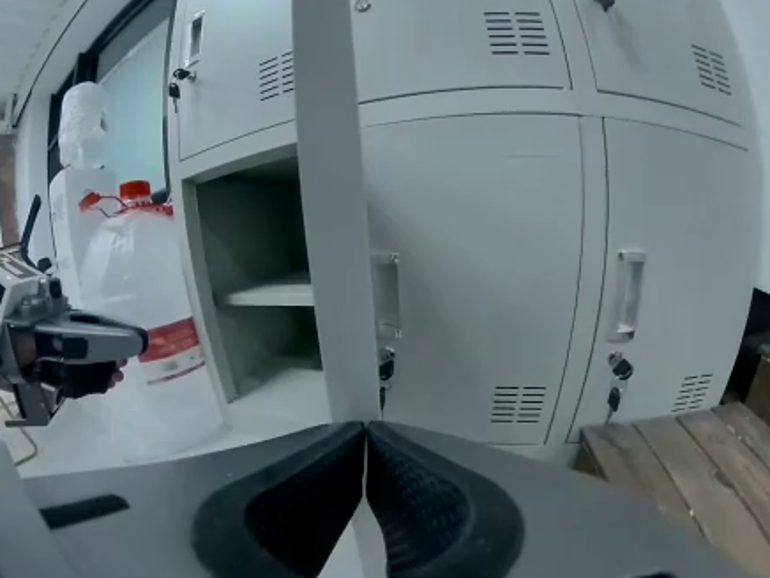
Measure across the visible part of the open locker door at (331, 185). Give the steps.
Physical size ≈ 2.3 cm
Opposite edges: (301, 188), (363, 183)
Size in pixels = sqrt((363 - 301)^2 + (188 - 183)^2) = 62 px
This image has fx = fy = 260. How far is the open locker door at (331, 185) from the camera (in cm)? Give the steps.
Distance = focal length * physical size / size in pixels = 260 * 2.3 / 62 = 9.6 cm
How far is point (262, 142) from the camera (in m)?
0.314
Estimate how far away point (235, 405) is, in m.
0.478
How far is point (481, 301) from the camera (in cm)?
29.1
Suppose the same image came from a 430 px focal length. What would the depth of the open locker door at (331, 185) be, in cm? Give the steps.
Distance = focal length * physical size / size in pixels = 430 * 2.3 / 62 = 16.0 cm
